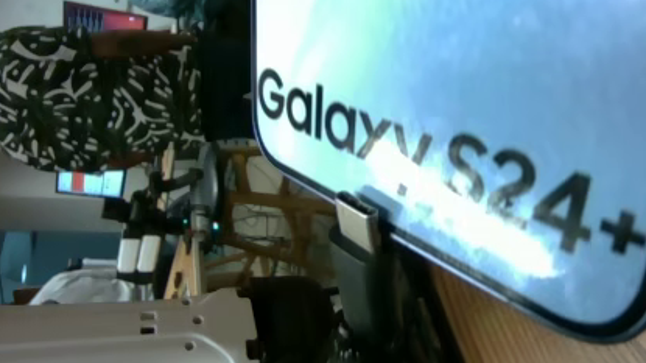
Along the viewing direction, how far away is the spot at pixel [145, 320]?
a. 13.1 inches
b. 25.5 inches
a
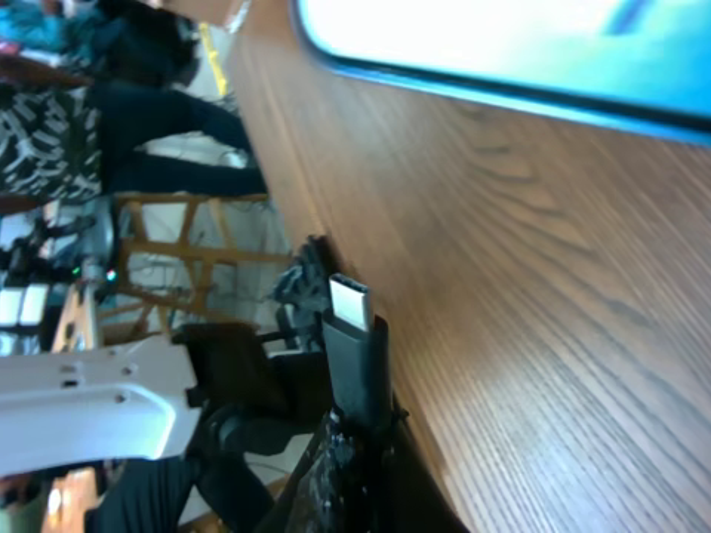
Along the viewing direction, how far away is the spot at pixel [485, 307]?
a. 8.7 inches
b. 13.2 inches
b
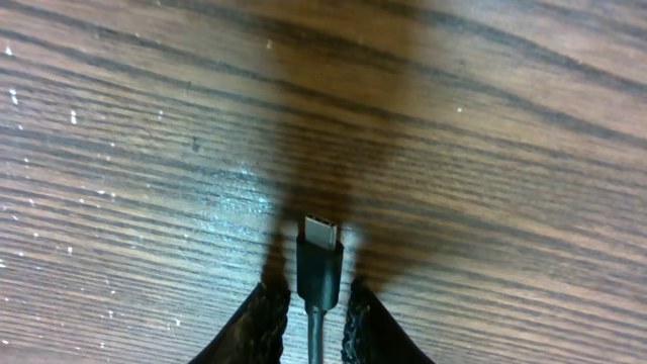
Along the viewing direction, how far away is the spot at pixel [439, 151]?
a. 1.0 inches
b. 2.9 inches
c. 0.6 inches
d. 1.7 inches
b
